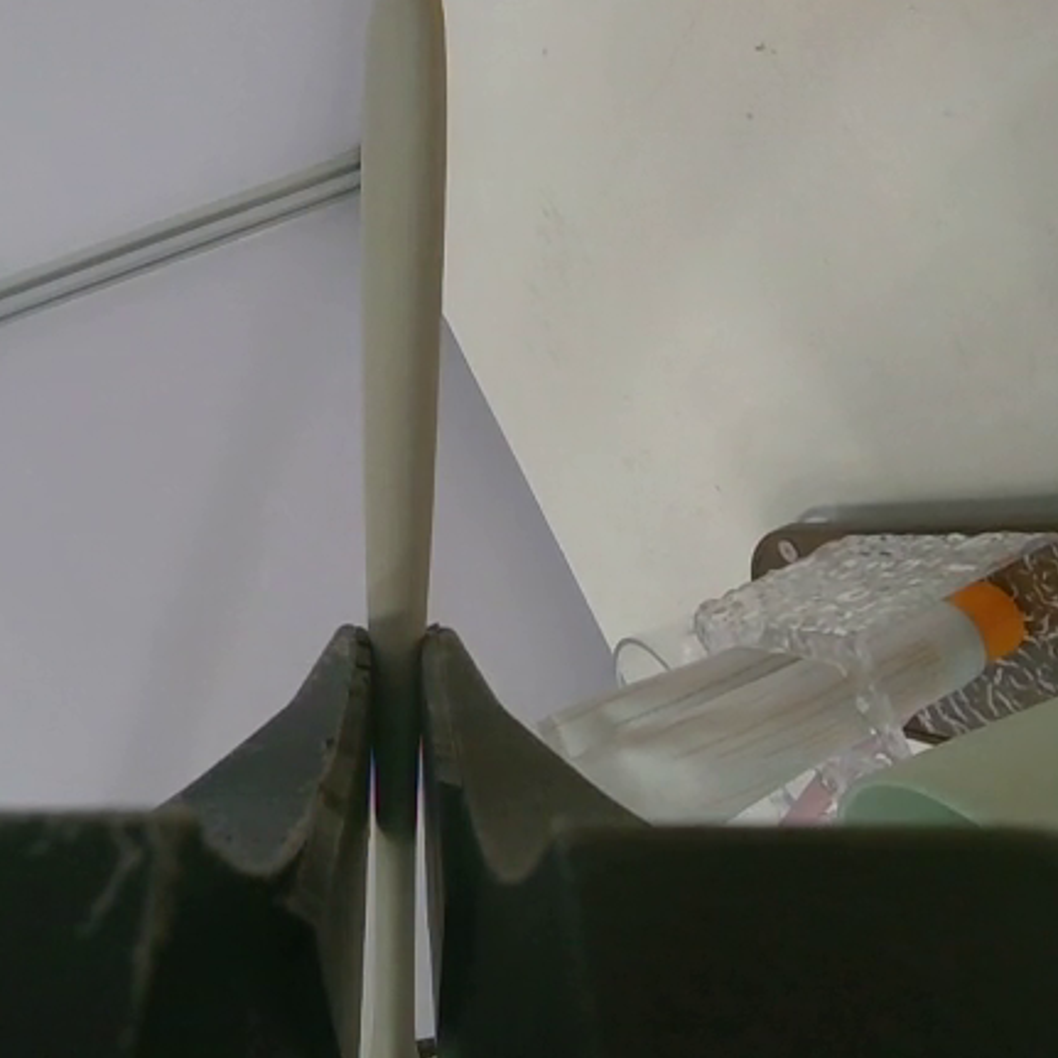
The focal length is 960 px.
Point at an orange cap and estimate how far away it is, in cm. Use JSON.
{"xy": [985, 605], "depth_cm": 29.8}
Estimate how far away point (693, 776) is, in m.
0.300
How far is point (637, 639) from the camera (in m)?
0.735
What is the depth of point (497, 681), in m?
0.879
